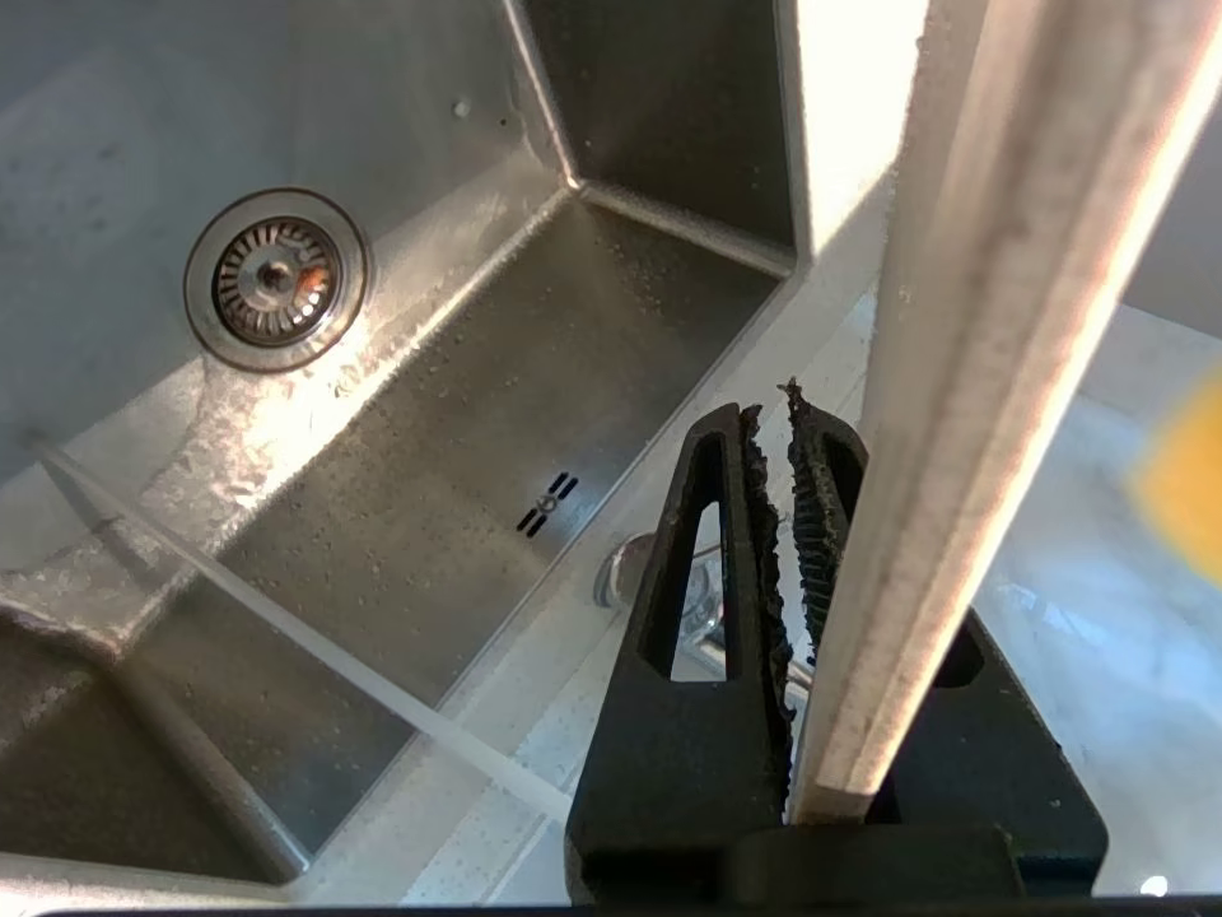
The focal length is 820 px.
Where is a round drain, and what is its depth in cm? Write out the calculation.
Position in the image: (279, 256)
Opposite edges: (186, 280), (365, 280)
Span in the image = 365 − 186 = 179 px
Actual span ≈ 10.9 cm
Depth = focal length × actual span ÷ span in the image = 820 × 10.9 ÷ 179 = 49.9 cm
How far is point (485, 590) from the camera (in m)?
0.507
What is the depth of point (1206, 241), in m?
0.589
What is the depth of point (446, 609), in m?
0.504
